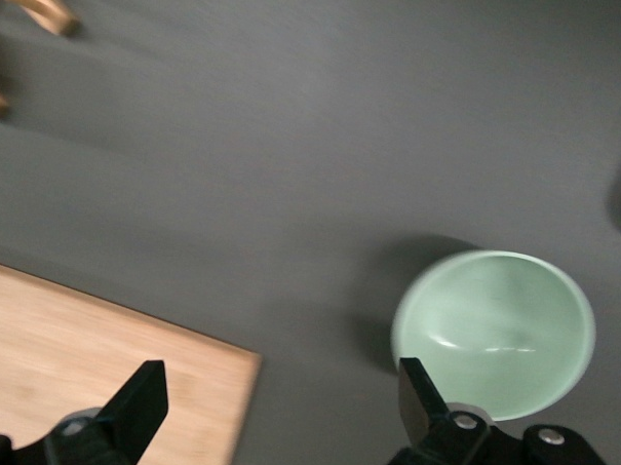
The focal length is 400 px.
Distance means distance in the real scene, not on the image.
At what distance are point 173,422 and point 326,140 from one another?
303mm

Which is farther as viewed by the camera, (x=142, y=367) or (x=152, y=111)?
(x=152, y=111)

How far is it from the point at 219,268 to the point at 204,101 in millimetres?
144

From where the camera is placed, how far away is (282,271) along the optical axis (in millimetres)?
351

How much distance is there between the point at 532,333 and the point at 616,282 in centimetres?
8.3

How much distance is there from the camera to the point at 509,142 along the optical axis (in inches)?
12.09

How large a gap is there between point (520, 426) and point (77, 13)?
0.522 meters

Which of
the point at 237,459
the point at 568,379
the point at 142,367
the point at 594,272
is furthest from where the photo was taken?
the point at 237,459

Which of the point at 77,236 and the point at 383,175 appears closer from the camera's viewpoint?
the point at 383,175

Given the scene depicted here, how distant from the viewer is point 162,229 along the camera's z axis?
355mm

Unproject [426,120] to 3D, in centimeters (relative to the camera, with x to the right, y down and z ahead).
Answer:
(9.0, -8.7, 31.1)

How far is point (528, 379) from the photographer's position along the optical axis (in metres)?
0.307

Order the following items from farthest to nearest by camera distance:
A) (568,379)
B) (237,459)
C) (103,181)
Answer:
1. (237,459)
2. (103,181)
3. (568,379)

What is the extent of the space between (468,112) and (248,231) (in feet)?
0.662

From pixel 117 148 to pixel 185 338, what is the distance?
0.586 ft

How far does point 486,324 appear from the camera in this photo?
0.329 meters

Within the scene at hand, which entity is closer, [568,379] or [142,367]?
[142,367]

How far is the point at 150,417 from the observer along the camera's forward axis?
135mm

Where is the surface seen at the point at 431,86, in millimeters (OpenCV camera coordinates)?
(93, -112, 305)

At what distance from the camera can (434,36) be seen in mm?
297

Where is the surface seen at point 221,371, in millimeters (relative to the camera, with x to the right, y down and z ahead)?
(-82, 127, 364)

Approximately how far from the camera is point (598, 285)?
0.323 meters

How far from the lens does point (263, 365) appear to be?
1.225 ft
